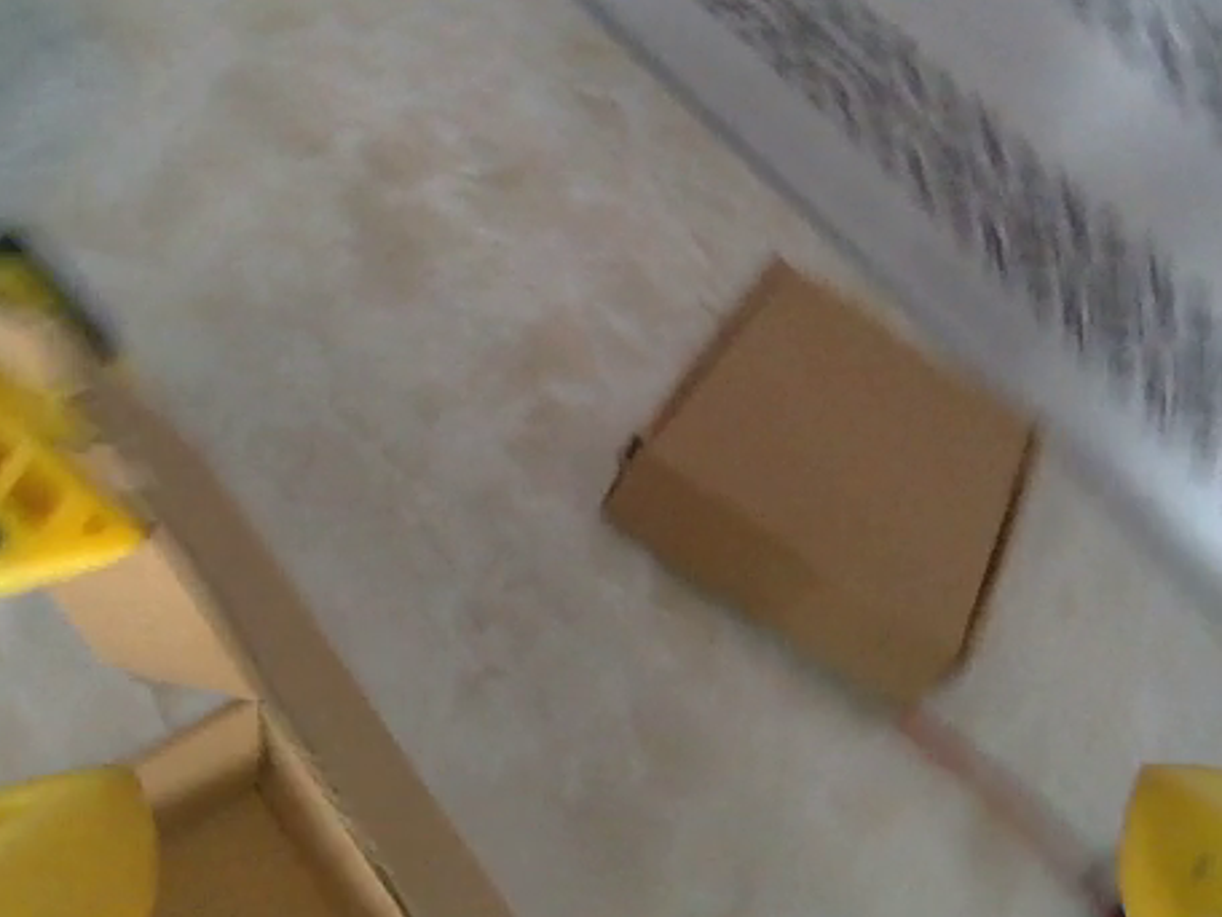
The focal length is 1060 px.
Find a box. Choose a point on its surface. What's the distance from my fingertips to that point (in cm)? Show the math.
Where the fingertips would meet: pixel (640, 820), depth ≈ 9.3 cm
Box: pixel (826, 478), depth ≈ 43.1 cm
Ahead = object depth - fingertip depth = 43.1 - 9.3 = 33.8 cm
Right of the fingertips ≈ 7.8 cm
Down from the fingertips ≈ -1.2 cm
Distance = √(ahead² + right² + down²) = √(33.8² + 7.8² + (-1.2)²) = 34.7 cm
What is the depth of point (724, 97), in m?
0.67
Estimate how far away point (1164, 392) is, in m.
0.57
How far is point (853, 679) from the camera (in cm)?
44.5
